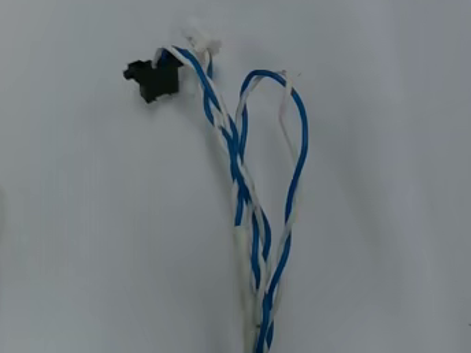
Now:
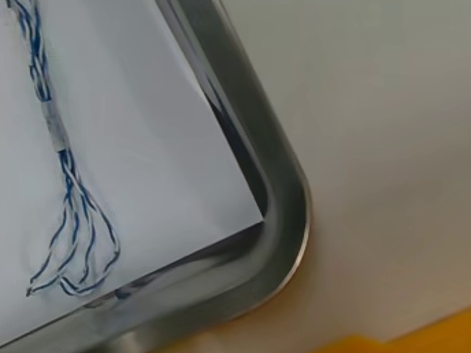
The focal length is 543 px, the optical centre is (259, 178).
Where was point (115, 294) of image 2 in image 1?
out of view
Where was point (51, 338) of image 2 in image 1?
out of view
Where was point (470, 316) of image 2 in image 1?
out of view
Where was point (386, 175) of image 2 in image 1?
out of view
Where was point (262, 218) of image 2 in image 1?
out of view
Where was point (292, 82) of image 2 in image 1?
out of view
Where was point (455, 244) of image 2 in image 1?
out of view
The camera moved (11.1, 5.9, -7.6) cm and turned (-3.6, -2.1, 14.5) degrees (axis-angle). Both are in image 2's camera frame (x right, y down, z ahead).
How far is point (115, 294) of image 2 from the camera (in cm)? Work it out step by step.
In image 1: out of view, so can't triangulate
Estimated depth ~ 22.0 cm
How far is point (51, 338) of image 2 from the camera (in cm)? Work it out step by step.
In image 1: out of view, so can't triangulate
Estimated depth ~ 21.7 cm
